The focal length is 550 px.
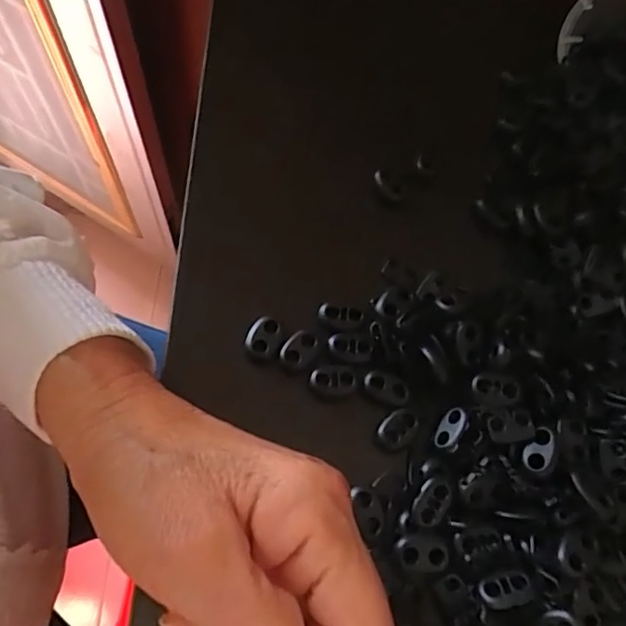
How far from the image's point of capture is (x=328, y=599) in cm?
15.3

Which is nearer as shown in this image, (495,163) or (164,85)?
(495,163)

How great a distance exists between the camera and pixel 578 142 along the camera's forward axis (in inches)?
11.42

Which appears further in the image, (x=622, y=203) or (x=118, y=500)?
(x=622, y=203)

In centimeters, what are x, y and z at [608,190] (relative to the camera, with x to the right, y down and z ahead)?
(14.4, -6.0, 27.0)

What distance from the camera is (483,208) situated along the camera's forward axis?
28.6 centimetres

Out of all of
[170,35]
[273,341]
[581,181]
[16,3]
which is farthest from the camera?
[170,35]

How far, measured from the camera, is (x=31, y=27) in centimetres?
55.7

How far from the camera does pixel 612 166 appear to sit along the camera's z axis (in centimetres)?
27.7

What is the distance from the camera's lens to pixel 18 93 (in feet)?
2.363

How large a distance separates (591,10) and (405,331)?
0.718ft

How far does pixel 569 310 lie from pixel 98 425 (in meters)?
0.212

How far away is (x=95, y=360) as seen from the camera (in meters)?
0.188

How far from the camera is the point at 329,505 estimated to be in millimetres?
159

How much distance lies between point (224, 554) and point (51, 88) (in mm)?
664

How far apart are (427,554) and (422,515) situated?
0.014 meters

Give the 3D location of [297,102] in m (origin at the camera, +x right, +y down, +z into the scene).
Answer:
(-0.012, -0.169, 0.445)

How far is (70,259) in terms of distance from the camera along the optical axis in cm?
22.5

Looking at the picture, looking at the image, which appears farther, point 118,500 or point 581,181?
point 581,181

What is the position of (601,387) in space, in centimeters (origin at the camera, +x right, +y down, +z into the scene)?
(12.6, 3.2, 24.3)

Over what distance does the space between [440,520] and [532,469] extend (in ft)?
0.143

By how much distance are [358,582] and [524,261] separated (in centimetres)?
18.0

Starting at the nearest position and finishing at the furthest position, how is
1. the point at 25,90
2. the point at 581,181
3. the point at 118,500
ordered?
the point at 118,500 < the point at 581,181 < the point at 25,90
